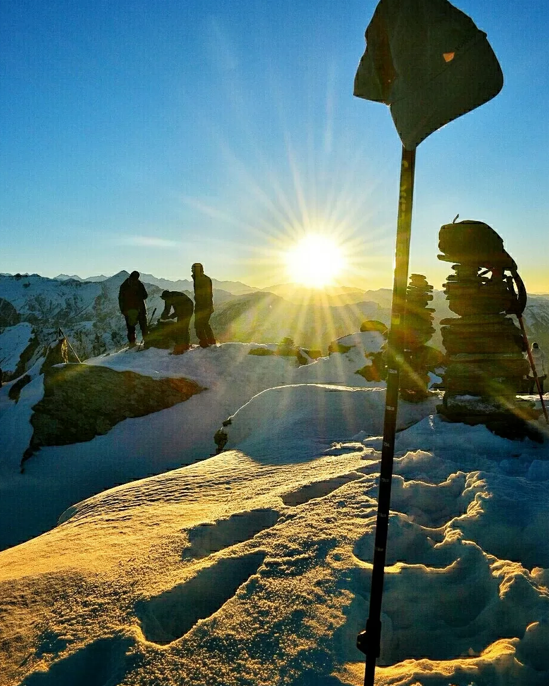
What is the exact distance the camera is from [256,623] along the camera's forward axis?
205 cm

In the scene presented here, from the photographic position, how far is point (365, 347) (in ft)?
55.1

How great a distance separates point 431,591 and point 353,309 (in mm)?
77632

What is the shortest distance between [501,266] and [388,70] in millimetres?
5536

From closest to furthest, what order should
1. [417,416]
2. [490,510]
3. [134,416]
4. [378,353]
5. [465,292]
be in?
1. [490,510]
2. [465,292]
3. [417,416]
4. [134,416]
5. [378,353]

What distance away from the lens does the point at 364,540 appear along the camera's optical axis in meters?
2.80

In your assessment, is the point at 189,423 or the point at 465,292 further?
the point at 189,423

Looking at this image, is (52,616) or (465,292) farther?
(465,292)

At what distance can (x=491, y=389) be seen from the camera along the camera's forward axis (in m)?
6.21

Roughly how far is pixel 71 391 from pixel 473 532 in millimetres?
10552

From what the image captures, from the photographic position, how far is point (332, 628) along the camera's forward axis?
199 centimetres

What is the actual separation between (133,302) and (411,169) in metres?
15.9

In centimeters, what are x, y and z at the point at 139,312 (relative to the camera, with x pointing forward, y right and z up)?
(1654, -524, 118)

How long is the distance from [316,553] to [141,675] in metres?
1.21

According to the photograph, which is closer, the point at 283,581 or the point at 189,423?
the point at 283,581

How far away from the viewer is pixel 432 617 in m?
2.20

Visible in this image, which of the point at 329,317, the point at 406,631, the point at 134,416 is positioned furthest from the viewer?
the point at 329,317

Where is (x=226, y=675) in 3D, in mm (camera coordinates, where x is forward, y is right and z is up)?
(1746, -191, -1326)

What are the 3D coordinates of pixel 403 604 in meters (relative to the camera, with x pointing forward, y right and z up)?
(2.26, 0.66, -1.35)

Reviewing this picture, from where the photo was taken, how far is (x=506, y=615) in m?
2.09

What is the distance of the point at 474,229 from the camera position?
654 centimetres

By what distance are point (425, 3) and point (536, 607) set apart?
102 inches

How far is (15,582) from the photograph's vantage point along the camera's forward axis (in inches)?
105
